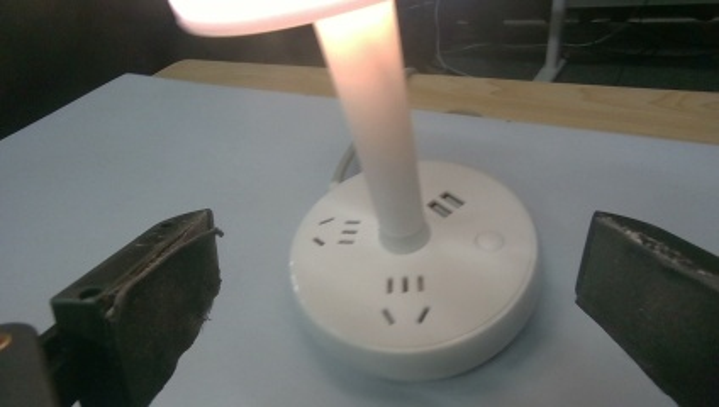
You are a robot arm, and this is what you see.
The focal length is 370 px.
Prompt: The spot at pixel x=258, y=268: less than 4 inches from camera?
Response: No.

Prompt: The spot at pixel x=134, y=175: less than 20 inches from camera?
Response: Yes.

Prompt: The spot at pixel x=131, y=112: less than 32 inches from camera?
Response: Yes.

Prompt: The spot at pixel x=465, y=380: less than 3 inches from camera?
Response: No.

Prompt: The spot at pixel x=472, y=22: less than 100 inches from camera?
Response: Yes.

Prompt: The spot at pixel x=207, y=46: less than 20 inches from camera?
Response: No.

